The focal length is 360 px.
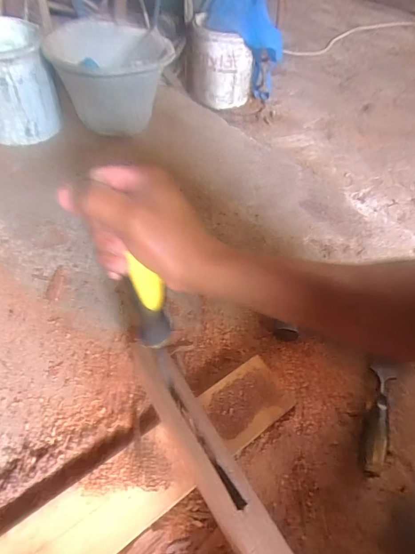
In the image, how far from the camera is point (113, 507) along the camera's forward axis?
385 mm

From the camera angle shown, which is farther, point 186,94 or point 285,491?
point 186,94

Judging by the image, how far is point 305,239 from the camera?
69.0 centimetres

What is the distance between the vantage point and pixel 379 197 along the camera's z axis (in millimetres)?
847

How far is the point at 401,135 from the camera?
1052mm

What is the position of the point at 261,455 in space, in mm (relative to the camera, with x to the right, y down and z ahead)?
(69, 226, 451)

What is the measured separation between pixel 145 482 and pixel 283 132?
911 mm

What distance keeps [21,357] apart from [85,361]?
0.092 meters

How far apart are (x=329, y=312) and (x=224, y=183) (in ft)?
1.780

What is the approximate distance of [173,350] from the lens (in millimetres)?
523

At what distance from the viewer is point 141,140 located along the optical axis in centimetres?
84.8

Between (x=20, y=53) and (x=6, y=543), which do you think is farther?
(x=20, y=53)

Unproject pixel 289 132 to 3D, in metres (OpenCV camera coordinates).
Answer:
(0.228, -0.405, 0.995)

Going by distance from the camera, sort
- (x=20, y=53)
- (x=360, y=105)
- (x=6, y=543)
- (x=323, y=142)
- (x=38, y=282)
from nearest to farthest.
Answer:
(x=6, y=543)
(x=38, y=282)
(x=20, y=53)
(x=323, y=142)
(x=360, y=105)

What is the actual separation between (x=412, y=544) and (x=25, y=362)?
53.1 cm

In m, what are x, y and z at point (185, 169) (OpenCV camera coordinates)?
(-0.048, -0.238, 0.783)

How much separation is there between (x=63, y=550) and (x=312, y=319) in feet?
1.126

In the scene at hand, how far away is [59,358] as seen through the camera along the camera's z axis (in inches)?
20.08

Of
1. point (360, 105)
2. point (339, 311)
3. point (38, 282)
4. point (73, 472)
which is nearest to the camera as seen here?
point (339, 311)

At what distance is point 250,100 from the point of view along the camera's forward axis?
1065 mm

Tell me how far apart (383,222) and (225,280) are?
1.992ft

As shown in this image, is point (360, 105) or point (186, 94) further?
point (360, 105)

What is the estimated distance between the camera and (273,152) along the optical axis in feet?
2.917
